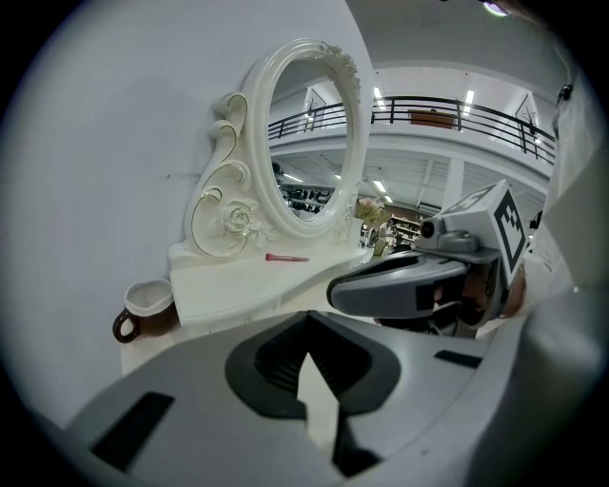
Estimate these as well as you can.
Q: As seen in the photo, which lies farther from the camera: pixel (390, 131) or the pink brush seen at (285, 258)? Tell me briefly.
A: Pixel (390, 131).
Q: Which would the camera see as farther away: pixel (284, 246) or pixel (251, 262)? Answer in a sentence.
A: The more distant is pixel (284, 246).
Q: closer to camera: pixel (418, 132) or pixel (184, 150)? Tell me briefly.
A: Pixel (184, 150), I think.
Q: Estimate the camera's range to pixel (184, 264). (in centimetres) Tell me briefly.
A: Around 20.3 cm.
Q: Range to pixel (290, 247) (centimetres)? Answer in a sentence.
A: Pixel (290, 247) sits about 40.8 cm away.
